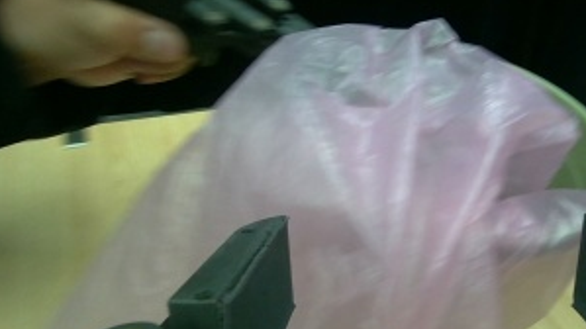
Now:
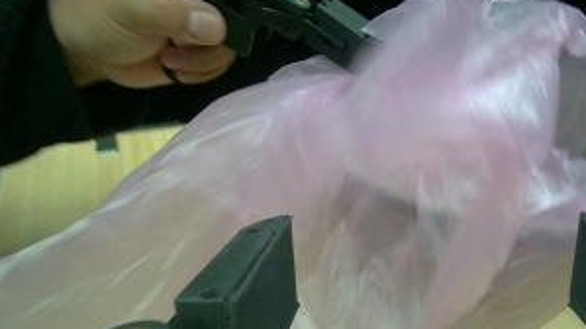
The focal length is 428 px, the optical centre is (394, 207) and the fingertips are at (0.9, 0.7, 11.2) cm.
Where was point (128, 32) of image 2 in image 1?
[82, 46]
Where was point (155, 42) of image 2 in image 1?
[112, 55]
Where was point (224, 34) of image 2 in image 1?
[186, 49]
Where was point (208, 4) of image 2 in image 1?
[169, 23]
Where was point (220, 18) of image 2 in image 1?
[181, 36]
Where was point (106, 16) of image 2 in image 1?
[60, 29]
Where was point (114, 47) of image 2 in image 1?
[68, 56]
